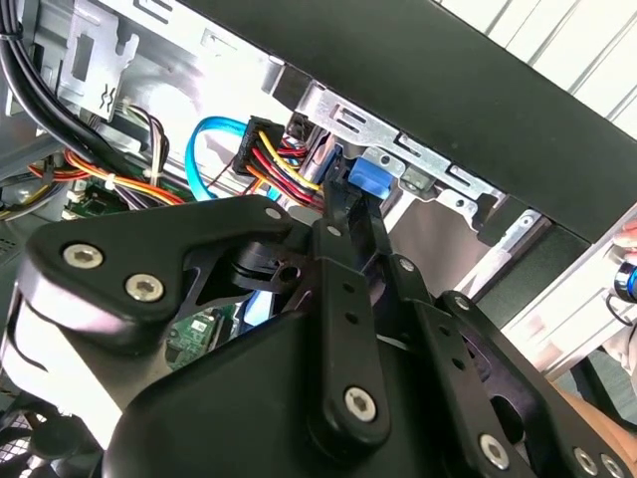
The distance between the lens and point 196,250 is 8.8 cm.
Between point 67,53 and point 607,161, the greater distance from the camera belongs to point 67,53.
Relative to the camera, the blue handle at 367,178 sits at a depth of 15.0 cm.
